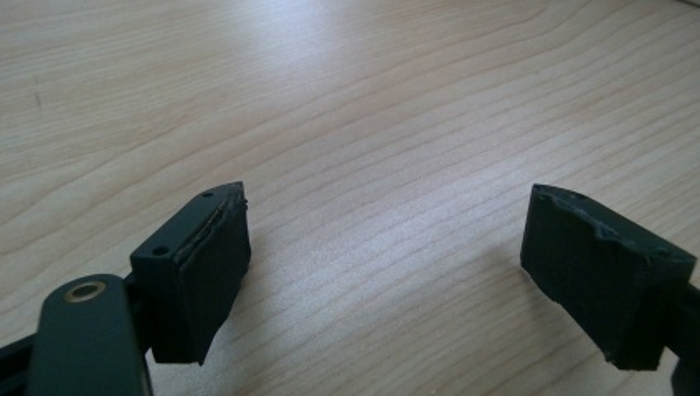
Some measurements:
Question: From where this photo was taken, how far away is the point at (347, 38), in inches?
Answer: 5.8 inches

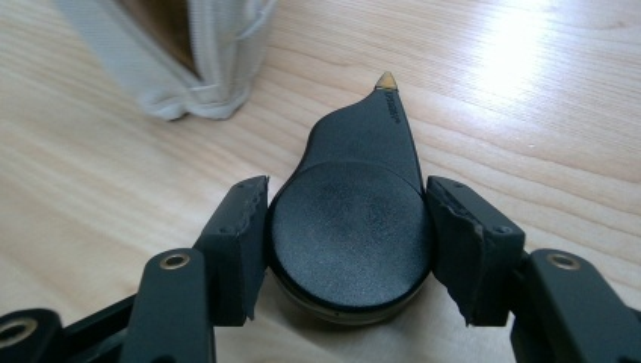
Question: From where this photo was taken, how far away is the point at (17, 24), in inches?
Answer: 7.1 inches

